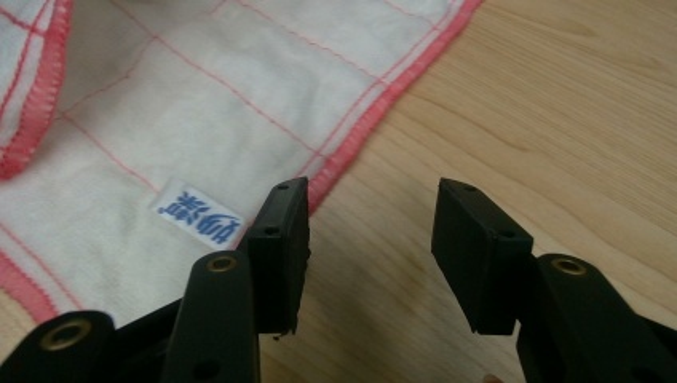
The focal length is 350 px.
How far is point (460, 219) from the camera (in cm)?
7.9
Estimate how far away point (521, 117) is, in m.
0.15
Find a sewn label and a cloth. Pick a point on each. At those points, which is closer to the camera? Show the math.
Sewn label: at (182, 205), depth ≈ 11.7 cm
Cloth: at (227, 96), depth ≈ 13.9 cm
Depths: 11.7 < 13.9
Closer to the camera: sewn label
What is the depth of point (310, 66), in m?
0.15
